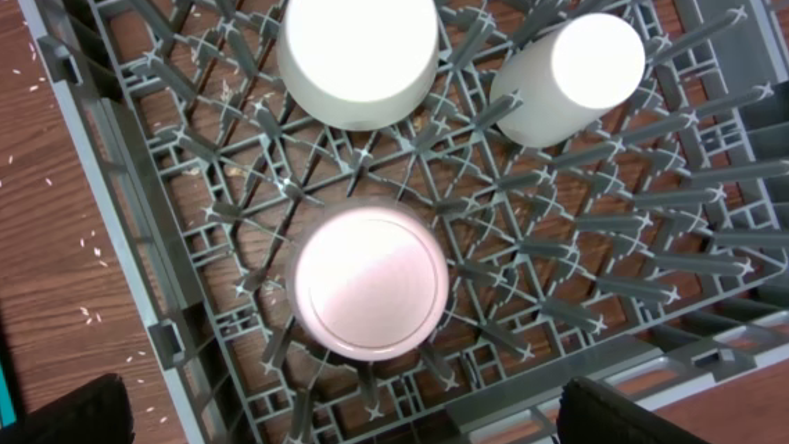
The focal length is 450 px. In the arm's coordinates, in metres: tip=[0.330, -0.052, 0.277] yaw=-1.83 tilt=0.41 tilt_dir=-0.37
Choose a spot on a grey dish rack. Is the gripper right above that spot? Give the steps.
Grey dish rack: pixel (613, 237)
Going straight down, the gripper lands at: (330, 284)
Offset right in the image ≈ 0.236 m
Offset up in the image ≈ 0.027 m
Image right, in the arm's axes = (cos(yaw), sin(yaw)) = (cos(-1.83), sin(-1.83)) = (-0.256, -0.967)
Image up, in the arm's axes = (-sin(yaw), cos(yaw)) = (0.967, -0.256)
Move = offset right * image right + offset up * image up = 0.236 * (-0.256, -0.967) + 0.027 * (0.967, -0.256) = (-0.034, -0.235) m
Target = tip + move = (0.330, -0.052) + (-0.034, -0.235) = (0.296, -0.287) m
Distance to move = sqrt((-0.034)^2 + (-0.235)^2) = 0.237 m
Lined up (within 0.02 m)? 0.237 >= 0.02, so no
